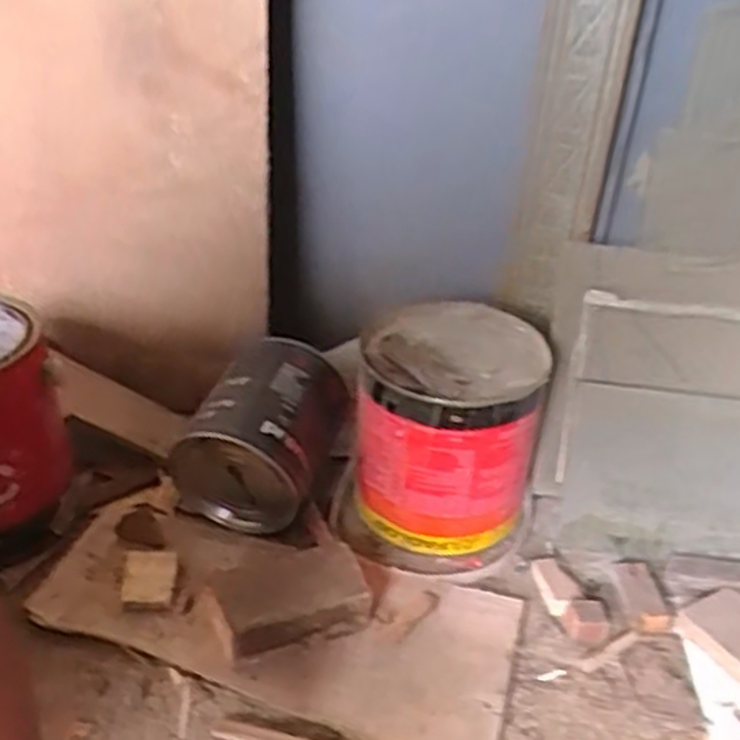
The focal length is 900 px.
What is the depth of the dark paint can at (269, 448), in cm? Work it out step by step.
Opposite edges: (305, 343), (215, 523)
Physical size ≈ 16.9 cm
Size in pixels = √((305 - 215)² + (523 - 343)²) = 201 px
Distance = focal length · physical size / size in pixels = 900 · 16.9 / 201 = 75.7 cm
